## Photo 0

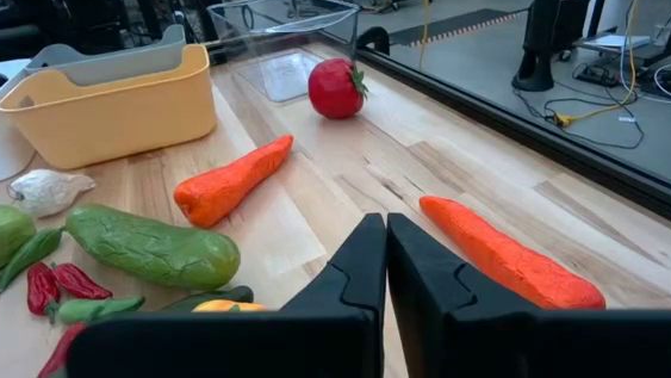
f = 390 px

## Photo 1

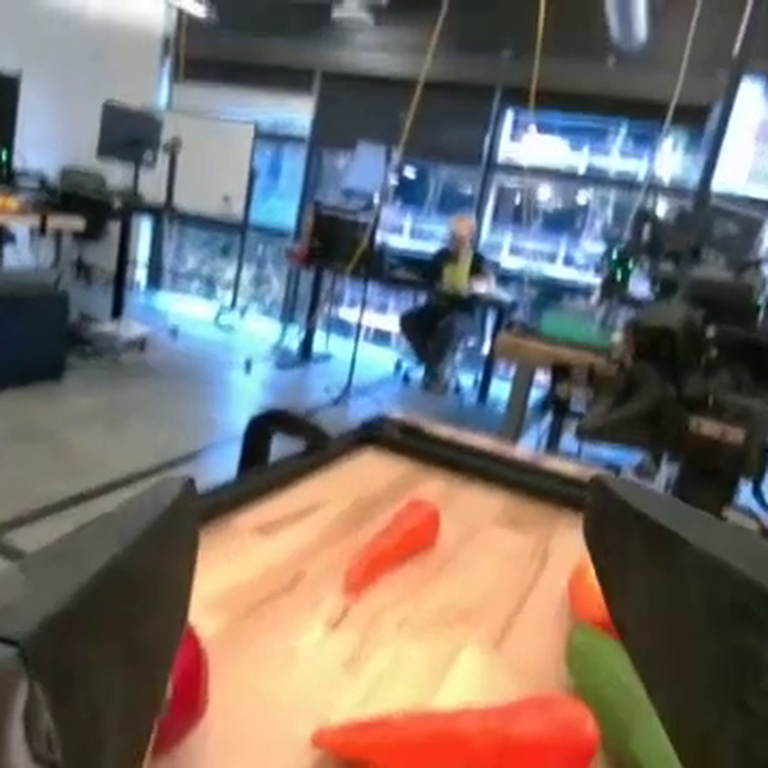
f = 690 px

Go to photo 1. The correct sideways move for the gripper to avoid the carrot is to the left.
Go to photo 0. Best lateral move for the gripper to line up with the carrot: left.
